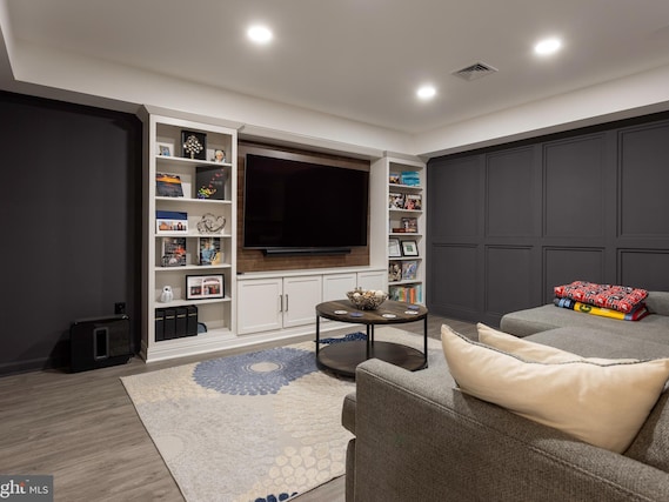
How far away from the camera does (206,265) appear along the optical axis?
4.01 m

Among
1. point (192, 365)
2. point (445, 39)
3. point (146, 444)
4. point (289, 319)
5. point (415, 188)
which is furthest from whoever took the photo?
point (415, 188)

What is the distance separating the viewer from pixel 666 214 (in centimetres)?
348

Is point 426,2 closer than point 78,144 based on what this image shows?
Yes

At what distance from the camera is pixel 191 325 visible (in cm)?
385

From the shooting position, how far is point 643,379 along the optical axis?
859 millimetres

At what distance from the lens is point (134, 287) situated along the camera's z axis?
3878mm

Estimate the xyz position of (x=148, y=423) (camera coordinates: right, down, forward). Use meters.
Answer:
(-1.09, 1.02, 2.40)

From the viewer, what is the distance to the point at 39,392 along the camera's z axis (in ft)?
9.67

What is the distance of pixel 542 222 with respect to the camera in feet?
14.4

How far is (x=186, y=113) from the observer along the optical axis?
3.70m

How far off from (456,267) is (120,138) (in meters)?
4.12

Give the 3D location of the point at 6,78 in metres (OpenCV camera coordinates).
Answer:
(-2.40, -1.27, 3.03)

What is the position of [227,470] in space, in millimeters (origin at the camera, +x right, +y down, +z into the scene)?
(-509, 1052, 1941)

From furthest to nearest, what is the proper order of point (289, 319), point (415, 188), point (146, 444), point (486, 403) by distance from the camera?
point (415, 188) > point (289, 319) > point (146, 444) > point (486, 403)

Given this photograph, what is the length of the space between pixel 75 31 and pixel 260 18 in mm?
1364

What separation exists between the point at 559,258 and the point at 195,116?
3.96 metres

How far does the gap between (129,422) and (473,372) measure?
222 cm

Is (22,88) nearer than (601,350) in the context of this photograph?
No

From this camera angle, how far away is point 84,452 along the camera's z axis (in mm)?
2128

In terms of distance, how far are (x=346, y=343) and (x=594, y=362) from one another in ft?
9.36

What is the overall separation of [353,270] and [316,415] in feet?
8.45
